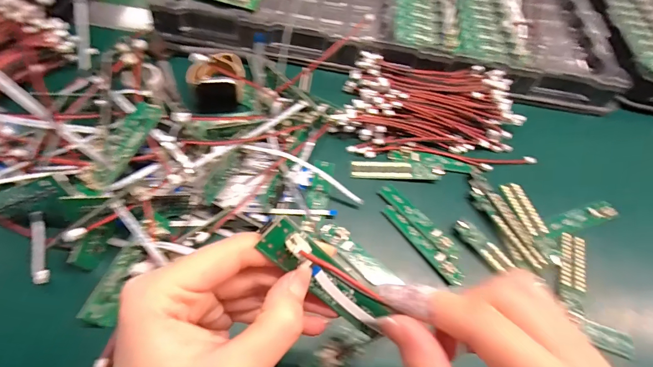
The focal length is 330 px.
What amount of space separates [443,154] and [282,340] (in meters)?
0.269

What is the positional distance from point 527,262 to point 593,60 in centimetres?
28.5

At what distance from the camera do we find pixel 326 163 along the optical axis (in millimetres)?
319

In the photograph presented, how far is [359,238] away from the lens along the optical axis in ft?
0.964

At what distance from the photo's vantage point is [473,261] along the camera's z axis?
0.290 meters

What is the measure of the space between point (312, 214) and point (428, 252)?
0.103m

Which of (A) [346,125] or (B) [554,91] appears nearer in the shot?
(A) [346,125]

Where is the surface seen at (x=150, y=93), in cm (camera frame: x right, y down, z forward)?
(-15.2, -7.7, 28.9)

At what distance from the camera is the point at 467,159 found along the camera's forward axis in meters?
0.335

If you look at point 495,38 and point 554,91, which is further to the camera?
point 495,38

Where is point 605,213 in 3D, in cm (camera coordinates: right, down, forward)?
(26.1, 2.8, 31.4)

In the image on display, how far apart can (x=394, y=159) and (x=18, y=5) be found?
37.4cm

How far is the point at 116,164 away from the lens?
0.821 feet

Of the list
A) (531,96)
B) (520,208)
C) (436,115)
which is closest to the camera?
(520,208)

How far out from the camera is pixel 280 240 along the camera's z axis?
13.7 centimetres

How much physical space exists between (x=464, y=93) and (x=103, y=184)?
0.338 meters

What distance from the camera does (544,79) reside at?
1.233 feet

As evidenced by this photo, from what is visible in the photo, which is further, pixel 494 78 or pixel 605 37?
pixel 605 37

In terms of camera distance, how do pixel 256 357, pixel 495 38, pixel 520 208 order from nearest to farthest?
pixel 256 357 < pixel 520 208 < pixel 495 38

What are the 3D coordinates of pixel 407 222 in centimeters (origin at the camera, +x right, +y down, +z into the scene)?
(7.2, 3.4, 29.6)

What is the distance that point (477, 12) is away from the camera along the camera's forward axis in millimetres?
448

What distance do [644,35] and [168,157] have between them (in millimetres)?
619

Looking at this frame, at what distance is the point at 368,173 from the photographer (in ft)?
1.047
